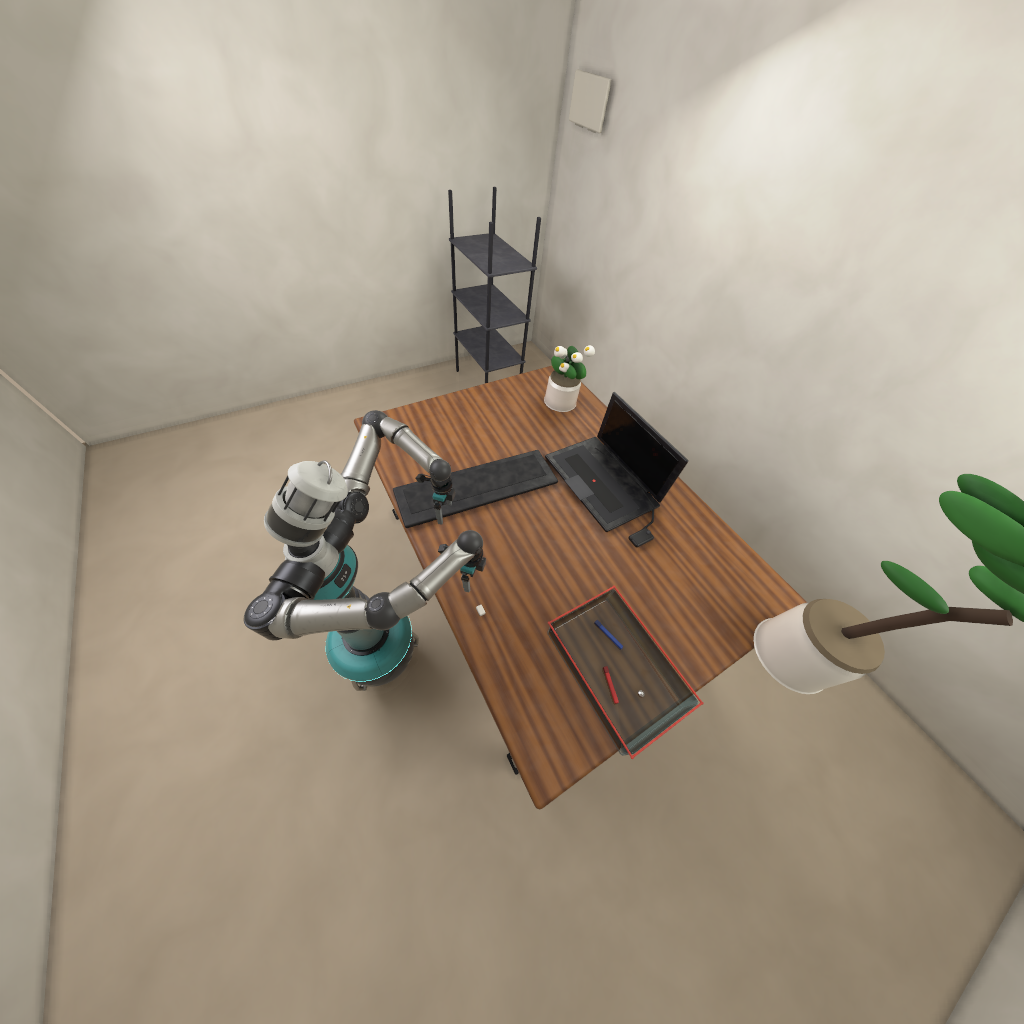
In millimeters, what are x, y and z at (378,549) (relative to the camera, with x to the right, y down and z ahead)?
(-823, 231, 2297)

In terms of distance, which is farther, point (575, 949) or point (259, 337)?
point (259, 337)

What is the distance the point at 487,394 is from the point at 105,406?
2.572m

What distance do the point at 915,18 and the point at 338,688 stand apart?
131.45 inches

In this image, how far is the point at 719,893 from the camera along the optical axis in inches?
59.81

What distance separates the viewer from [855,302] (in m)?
1.574

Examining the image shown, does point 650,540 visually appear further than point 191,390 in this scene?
No

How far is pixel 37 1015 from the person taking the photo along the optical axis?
1203mm

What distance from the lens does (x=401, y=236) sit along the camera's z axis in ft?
8.465

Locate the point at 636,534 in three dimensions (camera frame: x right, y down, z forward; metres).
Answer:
(0.531, 0.096, 1.588)

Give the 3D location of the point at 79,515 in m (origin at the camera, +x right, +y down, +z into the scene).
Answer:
(-2.619, 0.021, 2.255)

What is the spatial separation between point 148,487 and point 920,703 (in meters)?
4.629

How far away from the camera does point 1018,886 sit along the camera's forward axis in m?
1.610

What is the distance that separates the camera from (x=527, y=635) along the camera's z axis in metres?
1.325

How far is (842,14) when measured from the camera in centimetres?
132.9

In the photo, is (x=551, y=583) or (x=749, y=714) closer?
(x=551, y=583)

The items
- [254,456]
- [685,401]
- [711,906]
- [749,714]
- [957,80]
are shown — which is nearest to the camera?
[957,80]

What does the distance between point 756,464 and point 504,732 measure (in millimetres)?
2055

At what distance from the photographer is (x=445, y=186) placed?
249.4 centimetres

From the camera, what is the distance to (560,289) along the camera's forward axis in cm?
315.1

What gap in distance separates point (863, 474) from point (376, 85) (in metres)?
3.213

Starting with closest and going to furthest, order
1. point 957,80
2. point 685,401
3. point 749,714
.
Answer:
point 957,80 → point 749,714 → point 685,401

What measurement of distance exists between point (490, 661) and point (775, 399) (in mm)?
1985
